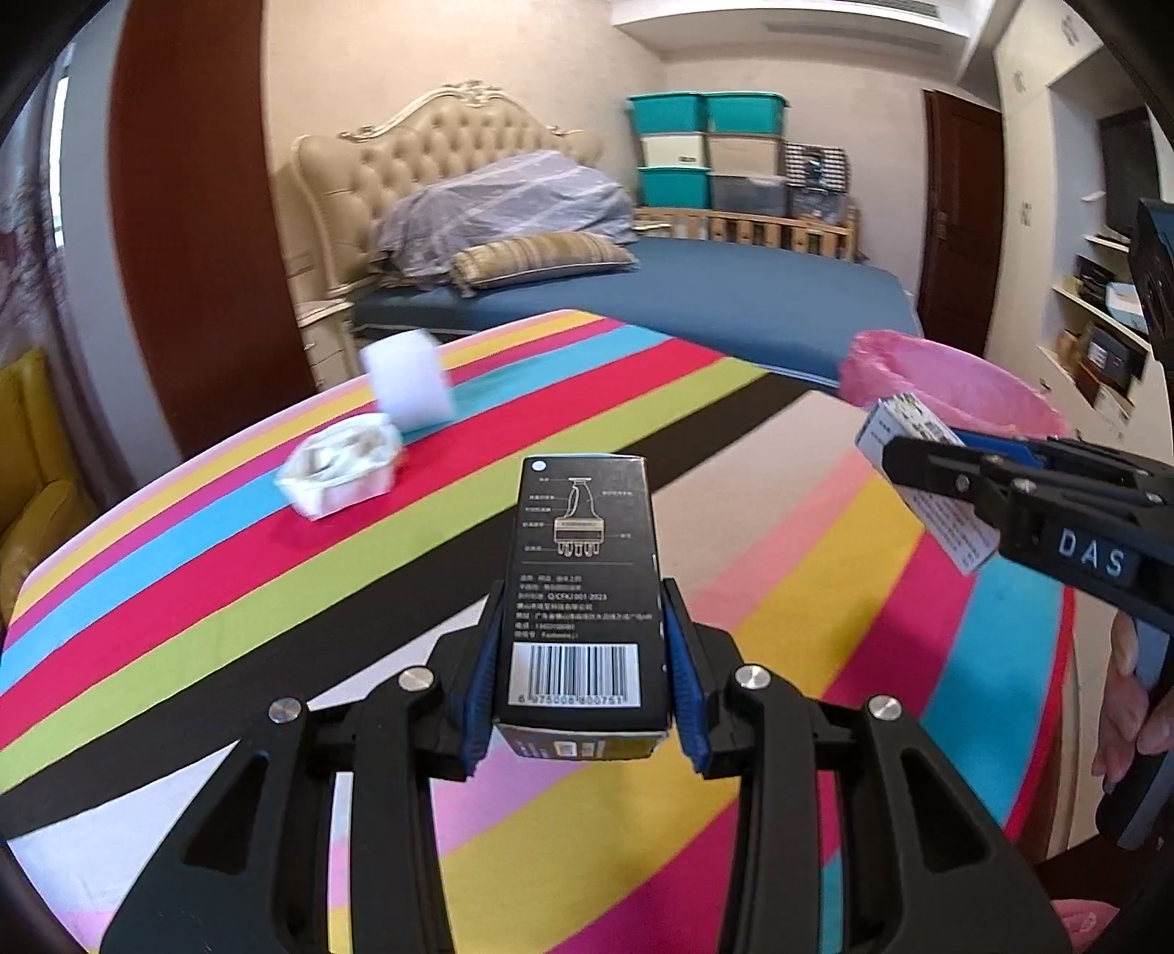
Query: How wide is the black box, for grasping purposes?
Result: 3.9 centimetres
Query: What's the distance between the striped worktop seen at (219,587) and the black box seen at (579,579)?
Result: 23.7 centimetres
